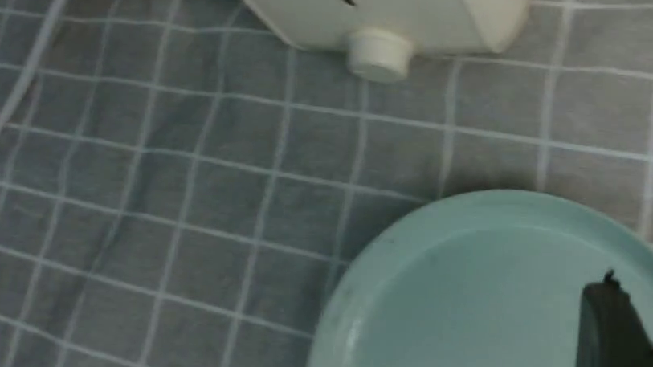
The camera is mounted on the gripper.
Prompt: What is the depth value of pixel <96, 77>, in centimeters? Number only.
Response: 48.5

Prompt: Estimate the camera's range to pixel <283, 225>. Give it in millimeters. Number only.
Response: 396

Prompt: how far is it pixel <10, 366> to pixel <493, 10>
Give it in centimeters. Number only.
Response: 34.6

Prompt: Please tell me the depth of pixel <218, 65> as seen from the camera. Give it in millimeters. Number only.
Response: 440

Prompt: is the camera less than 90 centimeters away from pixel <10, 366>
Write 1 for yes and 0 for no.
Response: 1

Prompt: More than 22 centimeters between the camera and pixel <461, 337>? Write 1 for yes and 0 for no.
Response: 1

